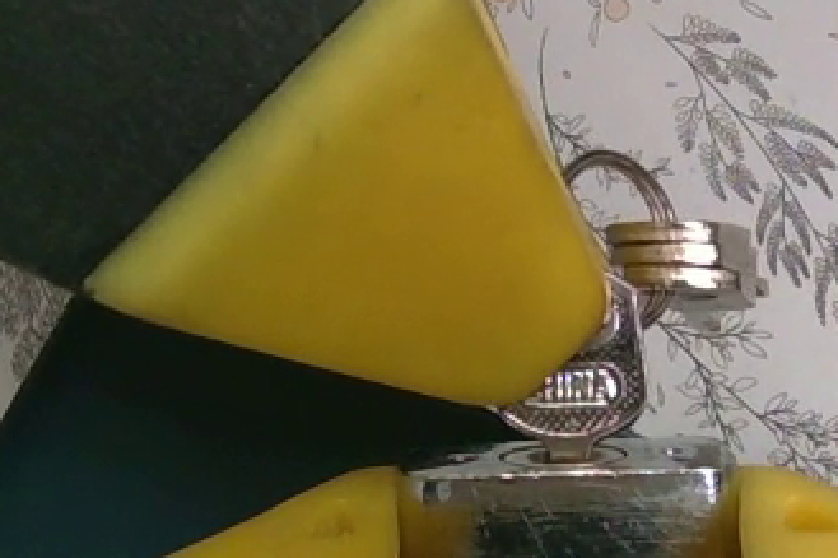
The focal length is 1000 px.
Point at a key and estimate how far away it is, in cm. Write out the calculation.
Location: (589, 398)
Endpoints: (541, 444), (640, 324)
Span in pixels = √((640 − 541)² + (444 − 324)²) = 156 px
Physical span ≈ 1.4 cm
Depth = focal length × physical span ÷ span in pixels = 1000 × 1.4 ÷ 156 = 9.0 cm
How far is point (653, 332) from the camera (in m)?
0.285
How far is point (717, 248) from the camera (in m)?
0.099
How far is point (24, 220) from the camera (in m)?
0.066
